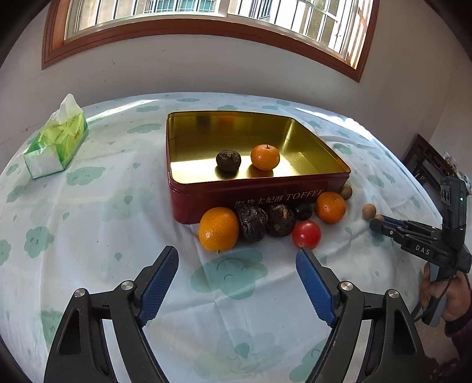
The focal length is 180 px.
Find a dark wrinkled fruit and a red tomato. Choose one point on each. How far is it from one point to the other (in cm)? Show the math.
Dark wrinkled fruit: pixel (251, 217), depth ≈ 15.3 cm
Red tomato: pixel (307, 233), depth ≈ 16.4 cm
Offset across the image ≈ 5.8 cm
Depth offset = 16.4 - 15.3 = 1.1 cm
Distance = √(offset across the image² + depth offset²) = √(5.8² + 1.1²) = 5.9 cm
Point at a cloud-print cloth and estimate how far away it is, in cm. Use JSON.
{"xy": [87, 225], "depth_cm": 14.4}
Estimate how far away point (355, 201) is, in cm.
25.1
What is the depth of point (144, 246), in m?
0.15
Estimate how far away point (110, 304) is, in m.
0.05
